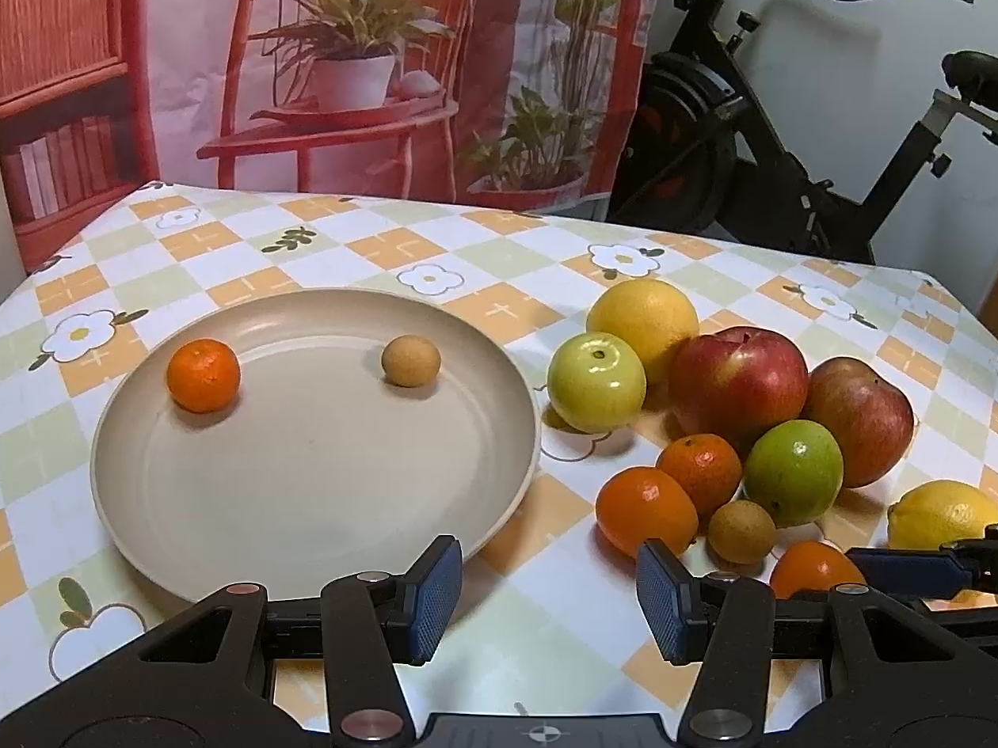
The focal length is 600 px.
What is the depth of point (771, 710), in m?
0.188
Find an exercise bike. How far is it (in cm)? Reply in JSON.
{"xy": [683, 177], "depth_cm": 132.2}
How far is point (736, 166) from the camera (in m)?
1.250
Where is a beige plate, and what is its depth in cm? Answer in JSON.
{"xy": [330, 474], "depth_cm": 23.8}
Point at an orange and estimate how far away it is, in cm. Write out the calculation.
Position in the image: (638, 506)
Edge pixels: (610, 479), (682, 551)
Apparent size = sqrt((682 - 610)**2 + (551 - 479)**2) = 102 px
True size ~ 4.0 cm
Distance from the camera = focal length * true size / apparent size = 600 * 4.0 / 102 = 23.5 cm
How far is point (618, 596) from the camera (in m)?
0.221
